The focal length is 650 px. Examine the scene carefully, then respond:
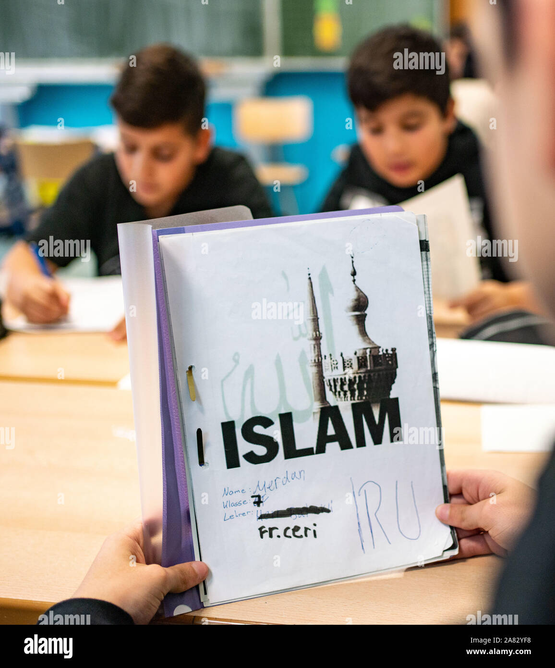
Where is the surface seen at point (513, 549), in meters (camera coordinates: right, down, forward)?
(0.13, 0.12, 0.35)

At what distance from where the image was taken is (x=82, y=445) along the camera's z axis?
0.94 metres

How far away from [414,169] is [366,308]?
51.0 inches

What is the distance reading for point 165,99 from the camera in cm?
166

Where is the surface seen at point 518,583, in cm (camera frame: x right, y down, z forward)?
(13, 13, 34)

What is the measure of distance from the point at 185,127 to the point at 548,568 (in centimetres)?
158

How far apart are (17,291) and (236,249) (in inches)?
42.9

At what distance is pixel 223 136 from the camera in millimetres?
5344

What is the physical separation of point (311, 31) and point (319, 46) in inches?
4.8

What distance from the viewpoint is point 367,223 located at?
65 centimetres

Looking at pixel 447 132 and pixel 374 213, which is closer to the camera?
pixel 374 213

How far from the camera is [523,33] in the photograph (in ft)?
0.74

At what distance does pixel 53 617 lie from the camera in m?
0.55

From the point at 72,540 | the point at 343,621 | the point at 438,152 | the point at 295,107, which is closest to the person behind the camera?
the point at 343,621

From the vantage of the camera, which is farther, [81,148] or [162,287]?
[81,148]

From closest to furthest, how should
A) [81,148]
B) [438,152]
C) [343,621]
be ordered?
1. [343,621]
2. [438,152]
3. [81,148]

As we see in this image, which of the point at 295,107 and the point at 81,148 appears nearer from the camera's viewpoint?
the point at 81,148

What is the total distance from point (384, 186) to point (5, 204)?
3268 millimetres

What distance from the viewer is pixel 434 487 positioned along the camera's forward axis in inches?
26.3

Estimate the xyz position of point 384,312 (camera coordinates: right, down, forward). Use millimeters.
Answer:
(107, -22, 654)

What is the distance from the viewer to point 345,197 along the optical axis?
6.63ft

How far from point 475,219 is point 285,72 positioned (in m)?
3.59

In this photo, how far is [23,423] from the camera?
1011 millimetres
